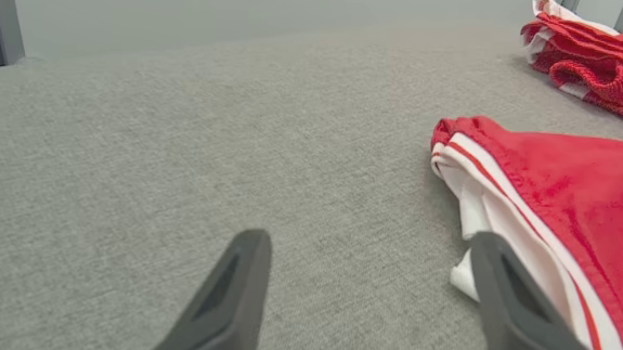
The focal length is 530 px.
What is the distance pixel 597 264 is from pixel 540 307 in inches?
4.73

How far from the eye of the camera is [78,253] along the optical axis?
19.7 cm

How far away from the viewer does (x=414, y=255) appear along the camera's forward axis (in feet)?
0.69

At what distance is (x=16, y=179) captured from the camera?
23.2 centimetres

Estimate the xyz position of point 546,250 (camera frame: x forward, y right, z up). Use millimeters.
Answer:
(180, 84, -27)

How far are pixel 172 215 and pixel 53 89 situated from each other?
0.14m

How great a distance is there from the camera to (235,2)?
2.361 ft

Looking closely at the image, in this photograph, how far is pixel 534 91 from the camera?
1.198ft

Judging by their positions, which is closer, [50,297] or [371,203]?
[50,297]

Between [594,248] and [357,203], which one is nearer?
[594,248]

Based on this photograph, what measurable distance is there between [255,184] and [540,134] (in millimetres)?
135

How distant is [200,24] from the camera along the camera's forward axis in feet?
2.34

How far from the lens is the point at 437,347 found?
0.17 m

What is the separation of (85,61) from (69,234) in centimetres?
17.0

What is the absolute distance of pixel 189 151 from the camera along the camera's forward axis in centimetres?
25.7

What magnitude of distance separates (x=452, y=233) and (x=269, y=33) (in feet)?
1.98

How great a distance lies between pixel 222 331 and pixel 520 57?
1.328 feet

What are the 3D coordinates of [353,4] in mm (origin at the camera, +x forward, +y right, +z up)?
(820, 66, 257)

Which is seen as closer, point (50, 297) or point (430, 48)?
point (50, 297)

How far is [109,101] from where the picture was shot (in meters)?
0.29

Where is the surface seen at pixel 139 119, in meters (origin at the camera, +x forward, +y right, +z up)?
(0.279, -0.084, 0.027)

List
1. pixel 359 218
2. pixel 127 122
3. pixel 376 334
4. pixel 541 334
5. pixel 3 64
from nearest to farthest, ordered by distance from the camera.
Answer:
1. pixel 541 334
2. pixel 376 334
3. pixel 359 218
4. pixel 127 122
5. pixel 3 64

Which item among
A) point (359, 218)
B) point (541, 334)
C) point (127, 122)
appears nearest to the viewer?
point (541, 334)
